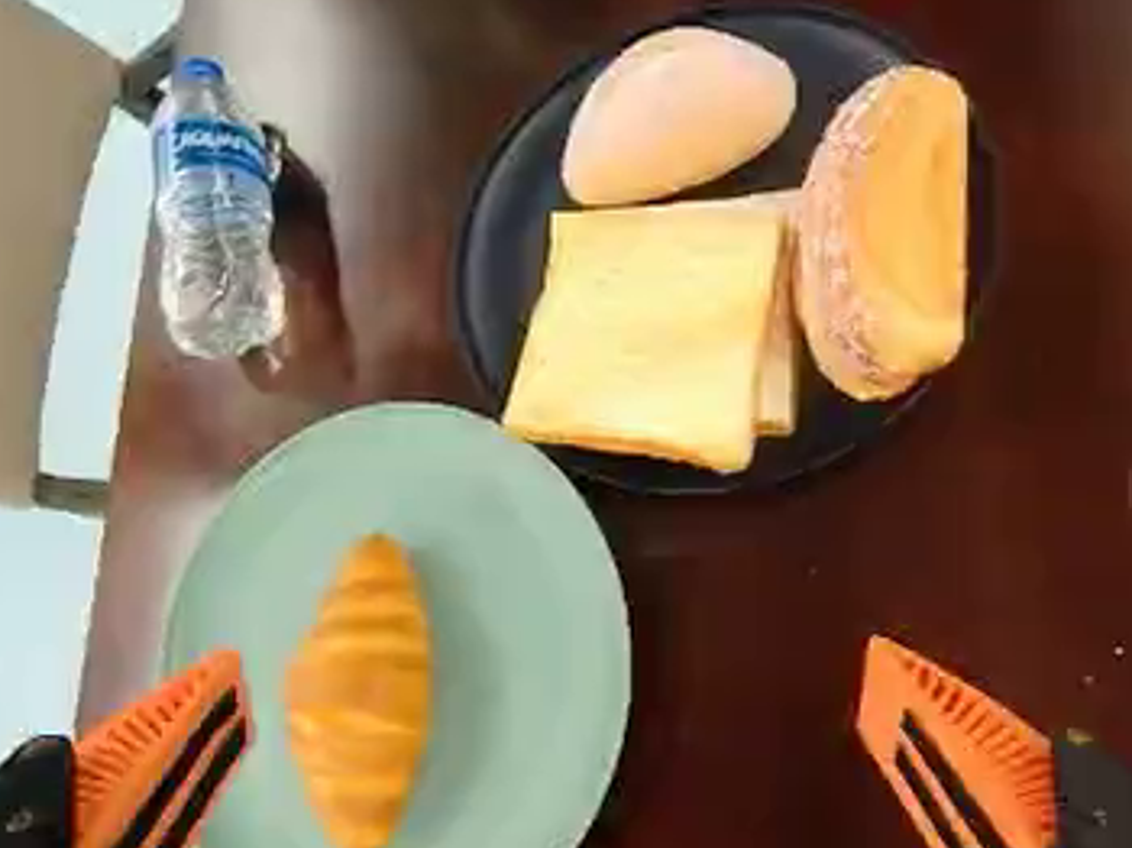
> If the picture were mirrored horizontally, on which side of the filled roll would the round bun show up, left or right?
A) left B) right
B
> From the camera's viewpoint, should the filled roll be moved left or right to close the sideways gap to the croissant?
A) left B) right
A
> I want a half-size crop that includes the croissant. Which half do I discard, left or right?
A) right B) left
A
